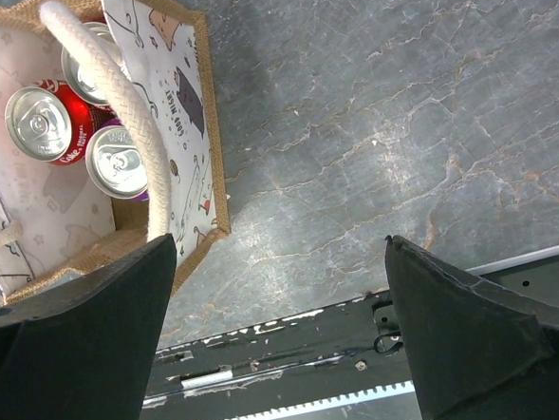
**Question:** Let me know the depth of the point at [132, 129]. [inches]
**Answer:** 5.2in.

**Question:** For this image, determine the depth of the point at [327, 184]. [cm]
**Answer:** 36.7cm.

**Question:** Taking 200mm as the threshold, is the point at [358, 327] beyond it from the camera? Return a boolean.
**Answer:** True

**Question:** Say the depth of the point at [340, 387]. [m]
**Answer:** 0.426m.

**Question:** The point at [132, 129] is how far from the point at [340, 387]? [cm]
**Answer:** 39.4cm.

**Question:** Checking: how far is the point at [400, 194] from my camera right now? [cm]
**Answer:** 35.9cm.

